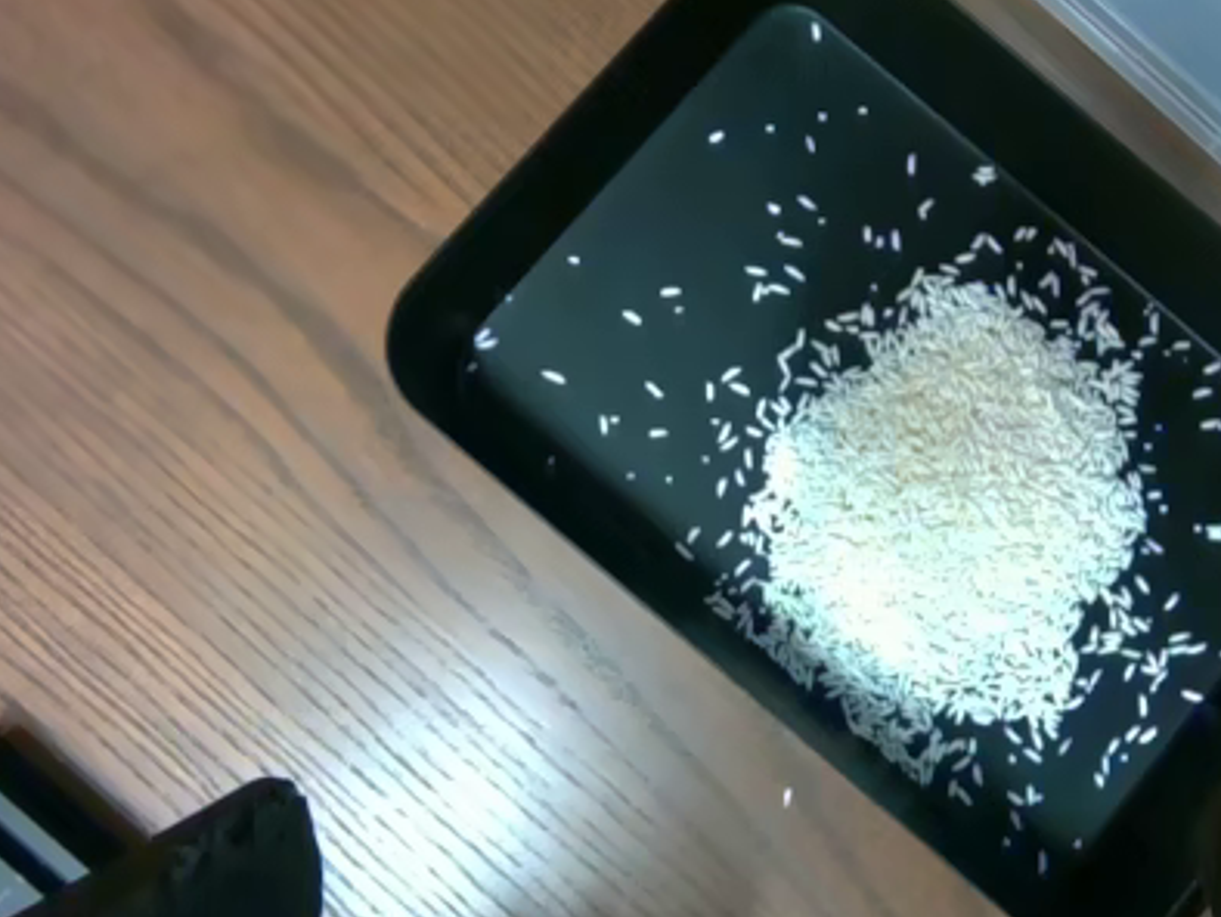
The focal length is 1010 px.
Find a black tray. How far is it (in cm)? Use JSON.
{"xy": [804, 41], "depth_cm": 32.4}
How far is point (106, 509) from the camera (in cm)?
30.5
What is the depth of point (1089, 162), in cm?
29.9
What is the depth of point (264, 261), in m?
0.312
